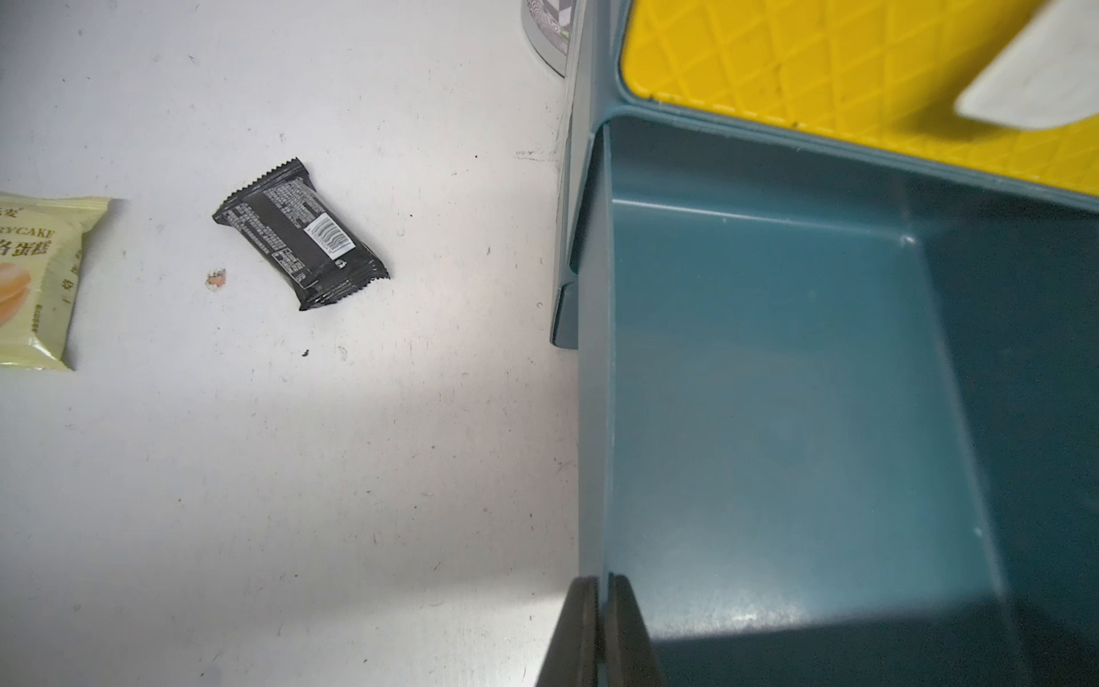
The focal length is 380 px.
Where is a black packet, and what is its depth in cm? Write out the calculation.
Pixel: (276, 210)
Edge pixels: (252, 184), (343, 296)
Size in the image = √((343 − 252)² + (296 − 184)²) = 144 px
Actual size ≈ 8.3 cm
Distance = focal length × actual size / size in the image = 380 × 8.3 / 144 = 21.9 cm
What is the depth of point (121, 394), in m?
0.188
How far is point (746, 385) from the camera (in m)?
0.163
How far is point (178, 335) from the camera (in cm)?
20.0
